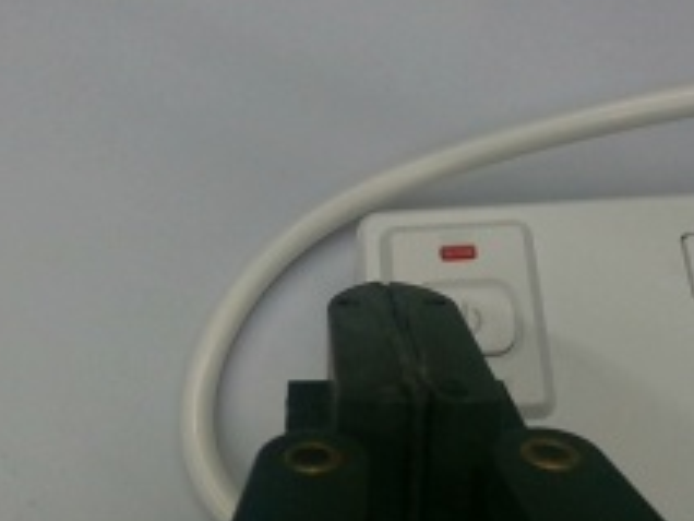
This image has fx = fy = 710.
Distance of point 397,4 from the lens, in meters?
The depth is 0.196 meters.
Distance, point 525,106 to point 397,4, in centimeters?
Close to 4.6 centimeters.
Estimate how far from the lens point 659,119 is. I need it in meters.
The depth is 0.151 meters.
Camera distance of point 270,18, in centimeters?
It's roughly 19.6 centimeters from the lens.
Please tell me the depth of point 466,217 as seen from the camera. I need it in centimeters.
Looks like 14.3 centimeters.
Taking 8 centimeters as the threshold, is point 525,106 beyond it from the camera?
Yep
